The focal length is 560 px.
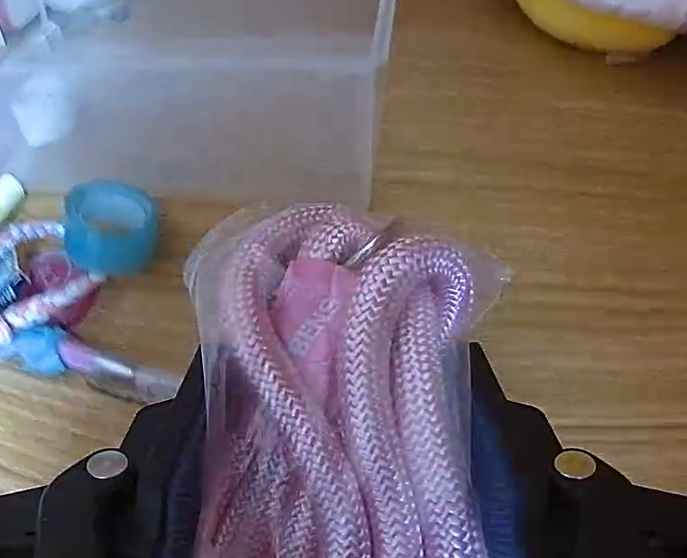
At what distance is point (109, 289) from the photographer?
20.7 cm

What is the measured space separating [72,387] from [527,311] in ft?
0.538

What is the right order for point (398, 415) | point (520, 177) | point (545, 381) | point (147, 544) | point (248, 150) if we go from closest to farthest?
point (147, 544)
point (398, 415)
point (545, 381)
point (248, 150)
point (520, 177)

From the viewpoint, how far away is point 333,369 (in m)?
0.108

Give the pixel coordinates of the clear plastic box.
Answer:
(202,110)

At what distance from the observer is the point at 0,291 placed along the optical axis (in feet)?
0.586

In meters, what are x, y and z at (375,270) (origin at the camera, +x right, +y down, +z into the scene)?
(0.007, -0.002, 0.117)

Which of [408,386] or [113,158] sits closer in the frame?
[408,386]

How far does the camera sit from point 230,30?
0.323 metres

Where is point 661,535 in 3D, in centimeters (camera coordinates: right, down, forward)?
(4.6, 3.9, 6.6)

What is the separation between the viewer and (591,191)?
226 mm

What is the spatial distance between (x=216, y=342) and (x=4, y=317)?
0.111 meters

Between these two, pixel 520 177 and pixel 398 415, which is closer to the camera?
pixel 398 415

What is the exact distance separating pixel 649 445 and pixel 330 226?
0.125m

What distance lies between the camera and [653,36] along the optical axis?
25.0 centimetres

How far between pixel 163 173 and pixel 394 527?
17.9cm

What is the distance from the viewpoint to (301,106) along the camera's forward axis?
7.23 inches

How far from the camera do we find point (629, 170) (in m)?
0.234

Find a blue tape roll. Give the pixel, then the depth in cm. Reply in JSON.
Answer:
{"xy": [112, 223], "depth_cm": 20.2}
